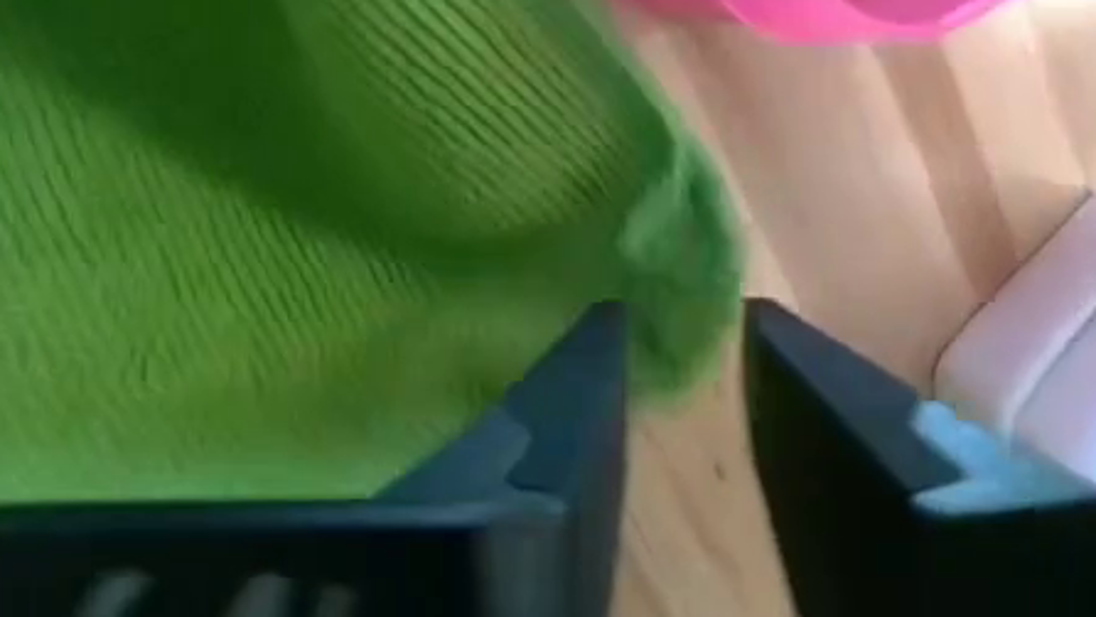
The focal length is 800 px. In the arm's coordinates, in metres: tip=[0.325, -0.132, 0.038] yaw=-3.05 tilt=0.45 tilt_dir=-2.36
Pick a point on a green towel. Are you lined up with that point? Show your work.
Green towel: pixel (254, 153)
Spot straight below the gripper: (581, 275)
Error right in the image ≈ -0.057 m
Error up in the image ≈ 0.024 m
Image right, in the arm's axes = (cos(yaw), sin(yaw)) = (cos(-3.05), sin(-3.05)) = (-0.996, -0.091)
Image up, in the arm's axes = (-sin(yaw), cos(yaw)) = (0.091, -0.996)
Move = error right × image right + error up × image up = -0.057 × (-0.996, -0.091) + 0.024 × (0.091, -0.996) = (0.059, -0.019) m
New position = tip + move = (0.325, -0.132) + (0.059, -0.019) = (0.384, -0.151) m
Length of the move = √(0.059² + (-0.019)²) = 0.062 m
Lined up (within 0.02 m)? 0.062 ≥ 0.02, so no
